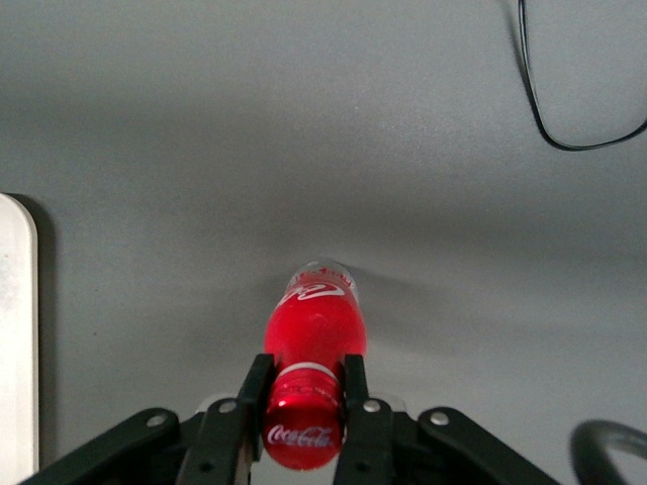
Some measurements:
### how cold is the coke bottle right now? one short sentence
I can't tell its temperature from a photo.

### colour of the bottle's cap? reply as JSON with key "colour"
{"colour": "red"}

### Who is nearer to the camera, point [220, 21] or the coke bottle located at [315, 325]?
coke bottle located at [315, 325]

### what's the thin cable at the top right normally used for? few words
carrying power or signals

